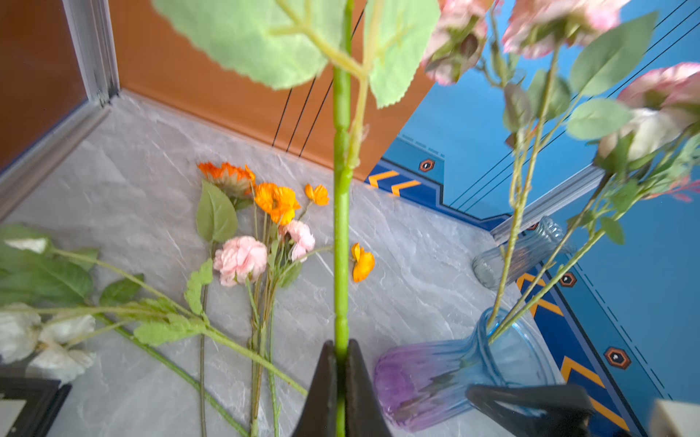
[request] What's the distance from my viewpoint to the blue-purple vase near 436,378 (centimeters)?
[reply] It's about 31.1 cm away.
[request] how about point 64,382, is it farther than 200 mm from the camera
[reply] yep
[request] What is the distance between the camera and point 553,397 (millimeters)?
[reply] I'd estimate 182 mm.
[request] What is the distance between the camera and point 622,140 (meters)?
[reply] About 0.235 m from the camera.
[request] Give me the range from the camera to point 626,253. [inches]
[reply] Depth: 25.1 in.
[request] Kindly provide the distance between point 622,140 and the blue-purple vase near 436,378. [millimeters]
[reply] 311 mm or so.
